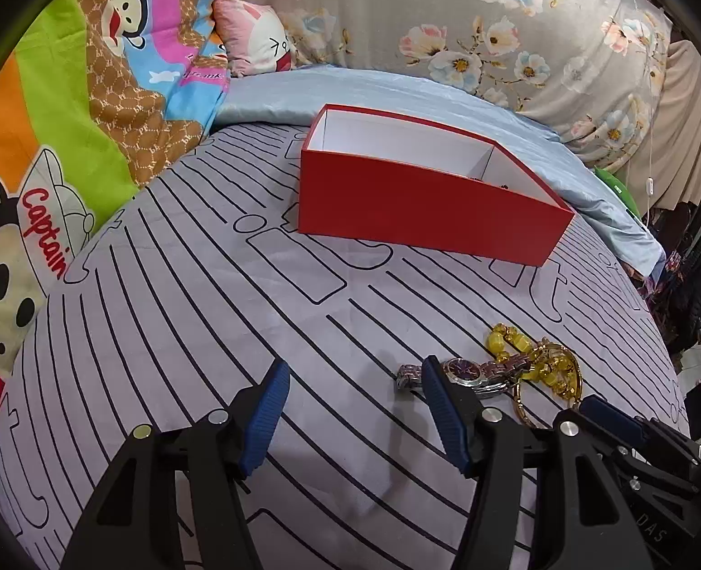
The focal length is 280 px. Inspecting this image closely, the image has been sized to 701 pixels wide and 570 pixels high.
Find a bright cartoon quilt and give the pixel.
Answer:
(59, 175)

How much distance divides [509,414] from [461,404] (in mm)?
78

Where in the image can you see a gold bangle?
(521,409)

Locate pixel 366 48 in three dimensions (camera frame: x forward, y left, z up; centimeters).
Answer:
(81.9, -6.2, 94.9)

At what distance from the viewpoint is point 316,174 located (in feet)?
0.546

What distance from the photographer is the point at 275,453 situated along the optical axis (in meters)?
0.102

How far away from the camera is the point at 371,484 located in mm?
97

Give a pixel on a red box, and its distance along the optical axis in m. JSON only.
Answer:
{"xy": [421, 211], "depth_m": 0.185}

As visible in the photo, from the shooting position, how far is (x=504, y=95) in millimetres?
867

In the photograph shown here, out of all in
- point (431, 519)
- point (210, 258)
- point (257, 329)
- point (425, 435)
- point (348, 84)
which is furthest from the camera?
point (348, 84)

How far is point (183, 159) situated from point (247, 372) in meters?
0.296

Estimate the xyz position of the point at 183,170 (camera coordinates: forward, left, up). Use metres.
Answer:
(0.253, 0.188, 0.129)

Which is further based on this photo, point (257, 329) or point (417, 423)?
point (257, 329)

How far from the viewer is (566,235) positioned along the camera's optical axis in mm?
286

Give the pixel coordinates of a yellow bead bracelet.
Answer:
(521,347)

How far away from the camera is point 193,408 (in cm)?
10.8

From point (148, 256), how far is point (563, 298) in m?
0.345

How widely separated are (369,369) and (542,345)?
116 millimetres

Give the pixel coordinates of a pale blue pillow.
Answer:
(398,98)

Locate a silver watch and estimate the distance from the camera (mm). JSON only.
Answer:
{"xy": [464, 372], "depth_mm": 133}

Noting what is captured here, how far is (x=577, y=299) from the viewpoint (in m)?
0.201

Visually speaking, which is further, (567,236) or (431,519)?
(567,236)

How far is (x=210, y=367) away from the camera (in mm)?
124
